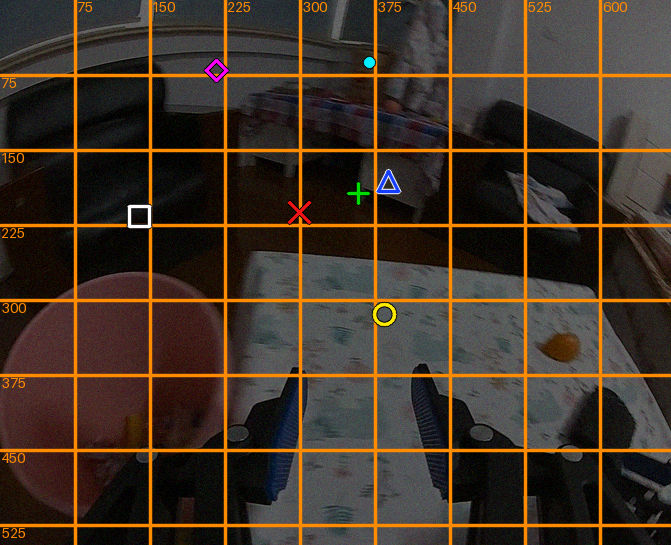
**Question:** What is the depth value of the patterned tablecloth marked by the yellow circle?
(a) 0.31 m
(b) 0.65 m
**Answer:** a

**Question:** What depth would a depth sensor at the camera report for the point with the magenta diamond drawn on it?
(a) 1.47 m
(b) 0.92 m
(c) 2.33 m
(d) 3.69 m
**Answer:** a

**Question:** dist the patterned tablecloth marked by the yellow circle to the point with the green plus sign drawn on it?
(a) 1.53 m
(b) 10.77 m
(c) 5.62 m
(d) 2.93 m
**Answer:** a

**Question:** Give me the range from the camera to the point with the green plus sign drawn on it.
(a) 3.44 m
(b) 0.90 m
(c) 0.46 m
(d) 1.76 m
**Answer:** d

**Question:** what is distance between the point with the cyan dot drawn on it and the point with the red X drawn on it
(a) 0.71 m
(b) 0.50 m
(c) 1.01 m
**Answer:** c

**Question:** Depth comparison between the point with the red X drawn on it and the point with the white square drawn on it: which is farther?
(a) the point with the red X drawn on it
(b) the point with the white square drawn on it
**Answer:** a

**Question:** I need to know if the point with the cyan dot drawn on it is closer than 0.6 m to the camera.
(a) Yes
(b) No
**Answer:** b

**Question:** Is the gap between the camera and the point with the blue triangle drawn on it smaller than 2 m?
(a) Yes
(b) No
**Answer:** a

